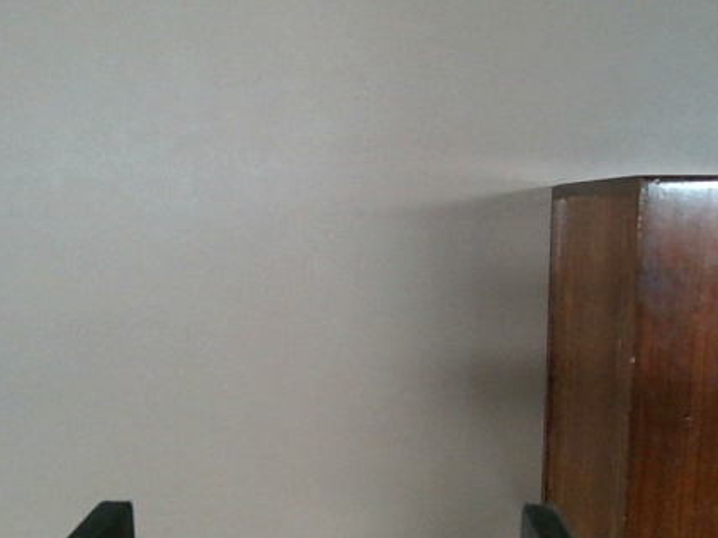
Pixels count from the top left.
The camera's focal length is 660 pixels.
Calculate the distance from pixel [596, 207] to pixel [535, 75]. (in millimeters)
174 millimeters
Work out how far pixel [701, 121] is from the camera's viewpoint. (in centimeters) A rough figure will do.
59 centimeters
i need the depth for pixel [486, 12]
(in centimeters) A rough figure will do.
59 centimeters
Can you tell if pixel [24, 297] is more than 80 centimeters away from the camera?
no
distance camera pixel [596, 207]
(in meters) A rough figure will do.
0.48 meters
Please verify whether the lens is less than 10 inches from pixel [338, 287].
no
